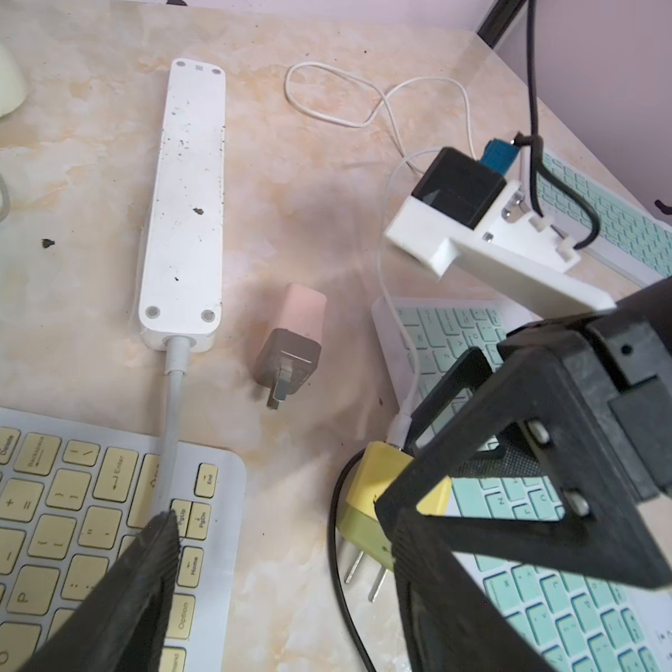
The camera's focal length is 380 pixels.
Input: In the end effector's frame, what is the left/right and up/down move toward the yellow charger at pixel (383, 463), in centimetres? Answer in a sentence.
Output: To line the gripper up with the yellow charger at pixel (383, 463) in its own frame, it should move 5.0 centimetres right and 5.2 centimetres down.
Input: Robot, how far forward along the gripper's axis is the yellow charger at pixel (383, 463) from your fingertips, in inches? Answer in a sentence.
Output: Along the tool axis, the yellow charger at pixel (383, 463) sits beyond the tool tip by 2.8 inches.
